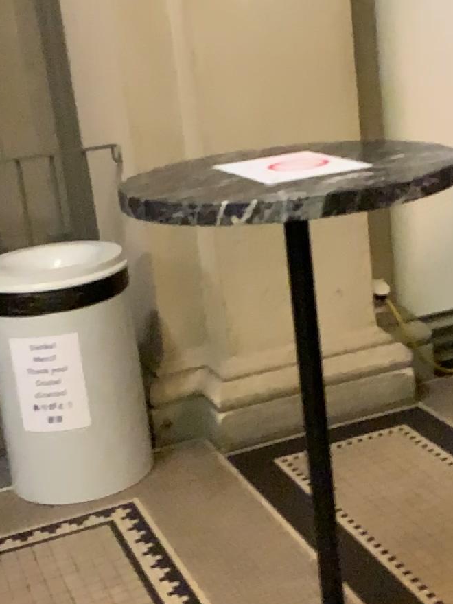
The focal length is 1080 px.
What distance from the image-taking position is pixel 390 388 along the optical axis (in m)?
3.76

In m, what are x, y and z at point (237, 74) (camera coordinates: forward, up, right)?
(3.41, 0.72, 0.03)

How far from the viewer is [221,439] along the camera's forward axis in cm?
364

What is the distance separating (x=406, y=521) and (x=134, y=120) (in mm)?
1555

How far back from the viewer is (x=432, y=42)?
3.90m

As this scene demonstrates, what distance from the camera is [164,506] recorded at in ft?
10.8

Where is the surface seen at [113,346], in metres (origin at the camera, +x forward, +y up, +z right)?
(3.33, -0.14, -0.34)

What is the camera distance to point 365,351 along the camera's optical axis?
12.5 feet

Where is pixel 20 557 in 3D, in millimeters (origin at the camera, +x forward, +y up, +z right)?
(3058, -706, -565)

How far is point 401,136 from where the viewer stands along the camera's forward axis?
13.0 ft

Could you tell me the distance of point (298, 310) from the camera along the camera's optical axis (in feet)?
7.57

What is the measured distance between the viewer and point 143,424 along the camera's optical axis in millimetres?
3731

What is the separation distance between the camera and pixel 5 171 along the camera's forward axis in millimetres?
3661
